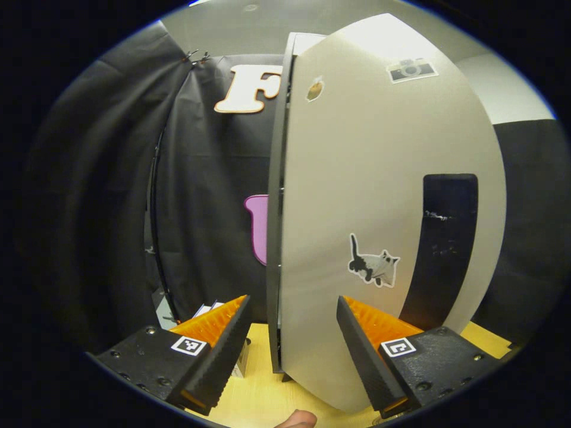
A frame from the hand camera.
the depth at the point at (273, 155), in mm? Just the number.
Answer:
262
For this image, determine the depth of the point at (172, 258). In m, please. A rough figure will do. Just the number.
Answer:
0.57
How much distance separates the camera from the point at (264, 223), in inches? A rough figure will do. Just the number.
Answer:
25
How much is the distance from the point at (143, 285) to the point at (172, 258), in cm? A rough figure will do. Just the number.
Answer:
17
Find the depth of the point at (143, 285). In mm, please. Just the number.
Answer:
479
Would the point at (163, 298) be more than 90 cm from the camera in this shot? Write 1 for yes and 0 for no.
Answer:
0
